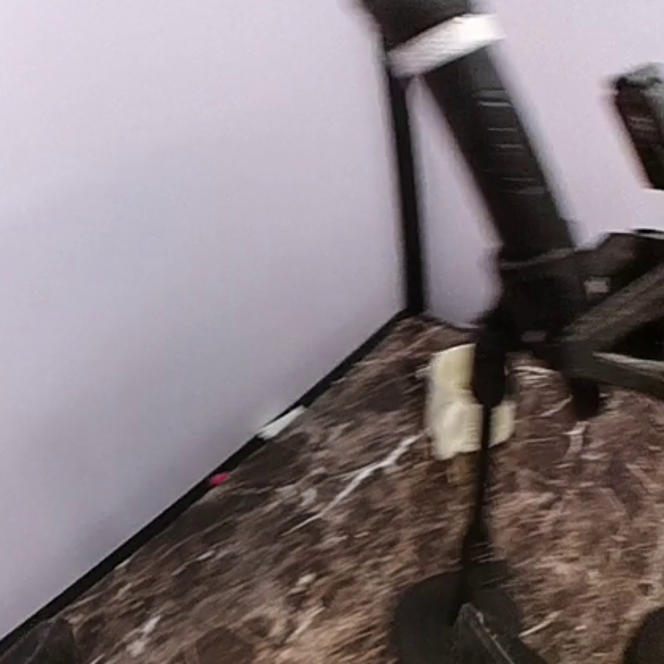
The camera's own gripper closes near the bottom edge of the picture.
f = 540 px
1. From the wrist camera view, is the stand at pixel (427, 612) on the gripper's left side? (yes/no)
No
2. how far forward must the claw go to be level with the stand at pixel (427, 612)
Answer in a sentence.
The fingertips would draw even with the stand at pixel (427, 612) after a forward move of 227 millimetres.
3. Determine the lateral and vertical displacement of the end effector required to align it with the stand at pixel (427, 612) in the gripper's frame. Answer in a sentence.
The sideways and vertical offset from the gripper's axis to the stand at pixel (427, 612) is 143 millimetres to the right and 272 millimetres down.
